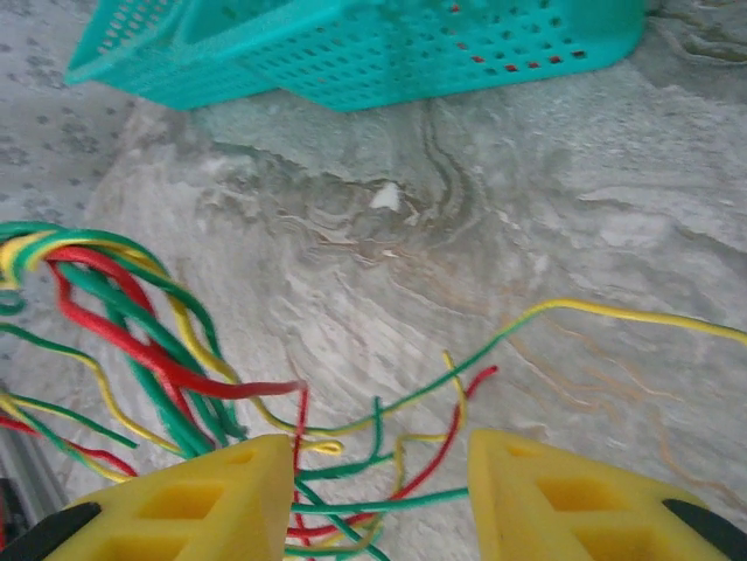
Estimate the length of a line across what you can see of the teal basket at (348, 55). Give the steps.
Physical span ≈ 22.1 cm
Opposite edges: (182, 55), (626, 55)
Apparent span = 626 − 182 = 444 px
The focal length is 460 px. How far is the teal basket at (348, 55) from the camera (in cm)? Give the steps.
Distance = focal length × physical span / apparent span = 460 × 22.1 / 444 = 22.9 cm
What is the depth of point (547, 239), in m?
0.199
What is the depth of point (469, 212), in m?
0.229
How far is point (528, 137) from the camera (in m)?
0.223
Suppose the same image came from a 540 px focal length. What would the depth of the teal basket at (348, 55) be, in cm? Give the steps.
Distance = focal length × physical span / apparent span = 540 × 22.1 / 444 = 26.9 cm
